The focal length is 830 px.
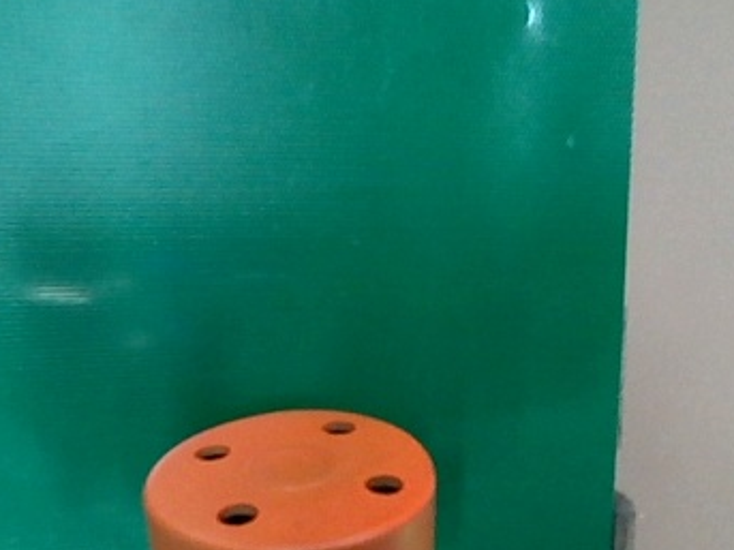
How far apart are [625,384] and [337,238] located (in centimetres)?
13.2

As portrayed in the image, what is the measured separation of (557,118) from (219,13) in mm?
70

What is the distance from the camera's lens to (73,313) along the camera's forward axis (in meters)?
0.162

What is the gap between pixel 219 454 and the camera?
133mm

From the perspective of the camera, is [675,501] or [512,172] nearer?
[512,172]

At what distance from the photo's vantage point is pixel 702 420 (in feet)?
0.870

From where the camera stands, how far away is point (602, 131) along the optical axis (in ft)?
0.576

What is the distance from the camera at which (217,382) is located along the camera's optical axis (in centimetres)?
16.7

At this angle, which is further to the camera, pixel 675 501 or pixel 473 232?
pixel 675 501

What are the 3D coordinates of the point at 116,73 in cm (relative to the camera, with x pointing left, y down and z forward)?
(4.7, -3.7, 16.0)

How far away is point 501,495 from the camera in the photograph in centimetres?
17.9

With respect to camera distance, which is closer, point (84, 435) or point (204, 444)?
point (204, 444)

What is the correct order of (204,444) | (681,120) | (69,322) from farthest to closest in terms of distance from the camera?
(681,120) → (69,322) → (204,444)

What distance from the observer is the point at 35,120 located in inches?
6.21

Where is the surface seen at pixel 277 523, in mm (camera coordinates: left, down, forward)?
(12, 34, 110)

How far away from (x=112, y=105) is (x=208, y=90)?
0.018 metres

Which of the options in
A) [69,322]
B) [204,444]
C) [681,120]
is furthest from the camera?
[681,120]

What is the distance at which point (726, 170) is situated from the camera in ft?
0.857

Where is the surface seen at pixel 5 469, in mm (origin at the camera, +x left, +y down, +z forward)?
(73, 39, 162)

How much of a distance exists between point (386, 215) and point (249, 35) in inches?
1.70

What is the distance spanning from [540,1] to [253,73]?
0.193 feet

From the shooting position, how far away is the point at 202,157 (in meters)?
0.163
